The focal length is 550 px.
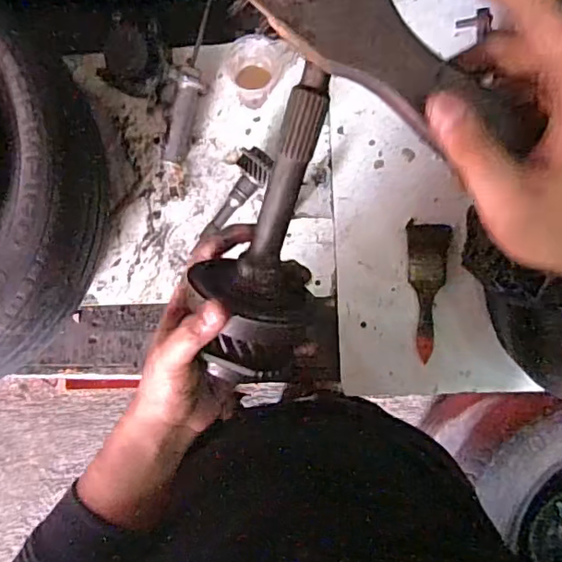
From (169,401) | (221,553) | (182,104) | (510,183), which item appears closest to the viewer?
(510,183)

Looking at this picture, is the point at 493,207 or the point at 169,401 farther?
the point at 169,401

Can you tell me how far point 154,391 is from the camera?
342 mm

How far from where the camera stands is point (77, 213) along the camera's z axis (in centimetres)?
65.4

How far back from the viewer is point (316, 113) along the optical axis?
0.303 meters

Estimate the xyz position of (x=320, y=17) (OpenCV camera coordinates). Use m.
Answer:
(0.017, -0.120, 0.266)

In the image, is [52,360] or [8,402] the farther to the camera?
[8,402]

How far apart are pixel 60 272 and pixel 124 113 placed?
0.278 metres

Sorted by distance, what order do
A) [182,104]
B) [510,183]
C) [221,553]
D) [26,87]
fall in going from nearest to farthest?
[510,183] → [221,553] → [26,87] → [182,104]

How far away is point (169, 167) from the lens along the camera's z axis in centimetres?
77.9

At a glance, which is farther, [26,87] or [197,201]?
[197,201]

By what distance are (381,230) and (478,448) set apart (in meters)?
0.438

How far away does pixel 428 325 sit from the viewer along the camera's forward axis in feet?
2.437

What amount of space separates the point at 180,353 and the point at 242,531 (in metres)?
0.290

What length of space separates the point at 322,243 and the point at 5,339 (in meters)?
0.417

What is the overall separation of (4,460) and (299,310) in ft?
4.346

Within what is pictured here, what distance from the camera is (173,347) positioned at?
317 millimetres

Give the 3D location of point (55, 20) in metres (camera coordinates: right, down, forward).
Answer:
(-0.276, -0.317, 0.683)

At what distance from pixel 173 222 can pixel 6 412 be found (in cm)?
92.1

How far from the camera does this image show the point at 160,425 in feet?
1.182

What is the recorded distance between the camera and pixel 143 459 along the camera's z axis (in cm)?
36.3

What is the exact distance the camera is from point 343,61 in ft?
0.898

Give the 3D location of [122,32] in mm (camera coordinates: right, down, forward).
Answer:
(-205, -316, 721)
